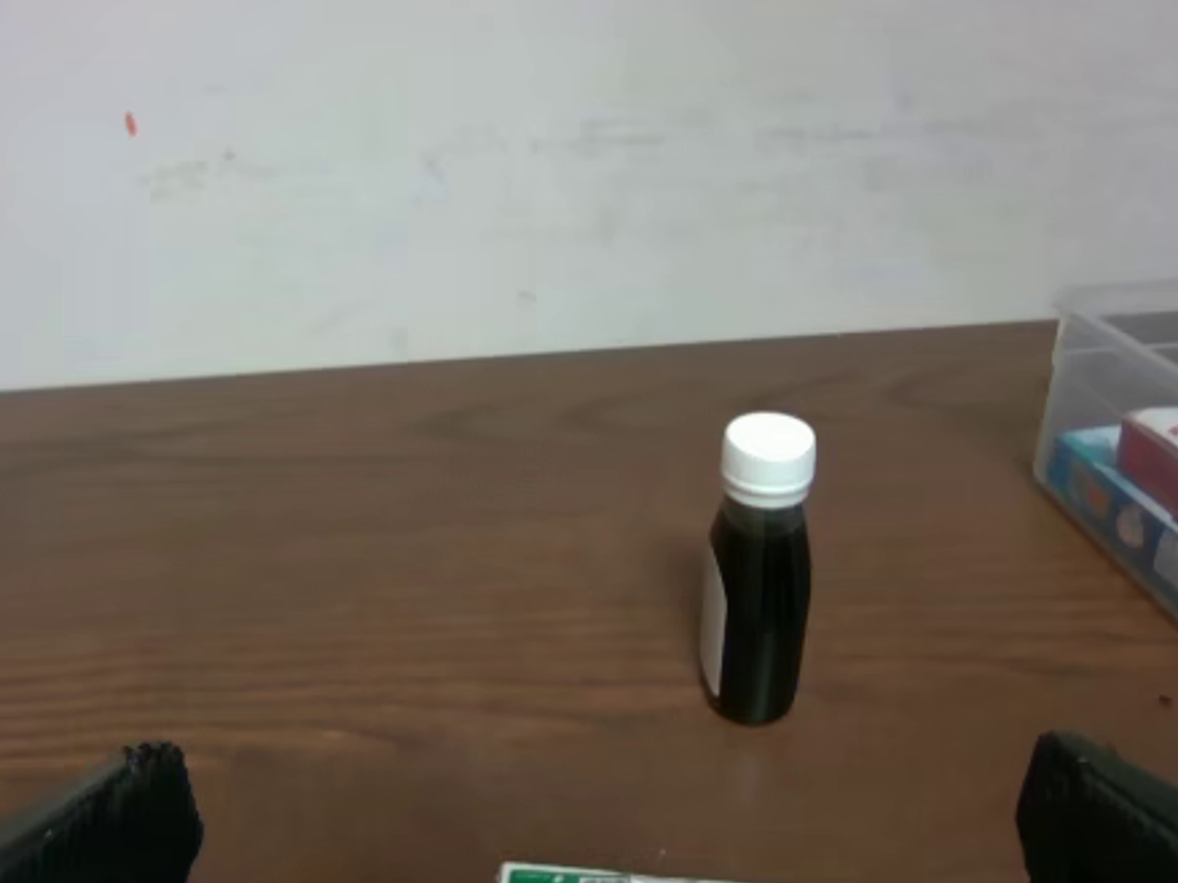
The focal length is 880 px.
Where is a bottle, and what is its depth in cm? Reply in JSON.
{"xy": [755, 556], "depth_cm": 29.0}
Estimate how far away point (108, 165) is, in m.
0.525
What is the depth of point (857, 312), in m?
0.628
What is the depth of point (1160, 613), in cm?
36.7
